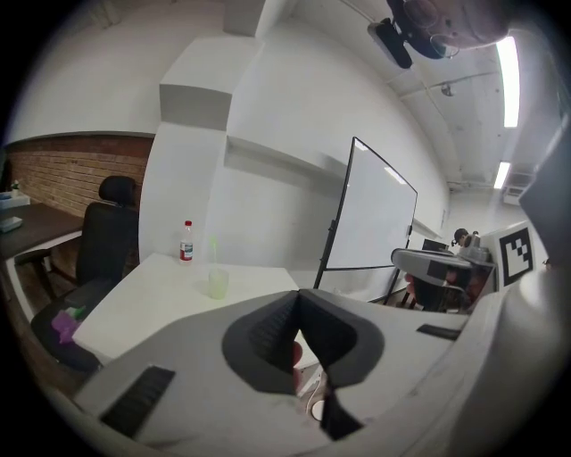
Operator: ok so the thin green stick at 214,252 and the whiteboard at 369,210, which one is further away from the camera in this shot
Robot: whiteboard
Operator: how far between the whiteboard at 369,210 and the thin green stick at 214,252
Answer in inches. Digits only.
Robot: 44.9
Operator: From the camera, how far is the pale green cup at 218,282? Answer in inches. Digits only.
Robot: 17.7
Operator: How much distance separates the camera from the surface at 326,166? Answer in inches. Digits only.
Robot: 36.0
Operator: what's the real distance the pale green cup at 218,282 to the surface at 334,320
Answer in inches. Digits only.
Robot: 19.8
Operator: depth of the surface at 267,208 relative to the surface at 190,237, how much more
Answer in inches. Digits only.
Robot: 11.1
